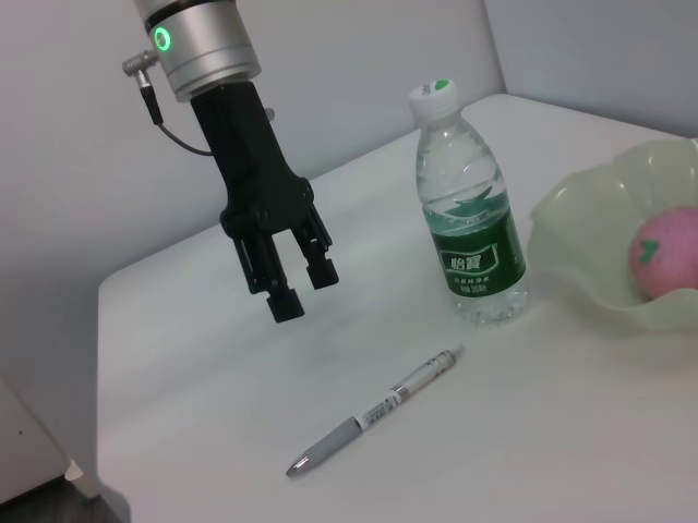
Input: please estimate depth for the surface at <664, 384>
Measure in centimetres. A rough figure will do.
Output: I'd estimate 39 cm.
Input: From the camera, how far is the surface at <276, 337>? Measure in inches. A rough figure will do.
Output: It's roughly 23 in from the lens.
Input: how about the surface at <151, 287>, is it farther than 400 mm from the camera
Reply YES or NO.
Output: YES
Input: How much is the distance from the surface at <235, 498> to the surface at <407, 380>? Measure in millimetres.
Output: The distance is about 136 mm.
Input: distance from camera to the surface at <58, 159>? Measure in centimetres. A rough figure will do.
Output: It's roughly 76 cm from the lens.
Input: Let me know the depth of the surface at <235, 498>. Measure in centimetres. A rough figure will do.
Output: It's about 43 cm away.
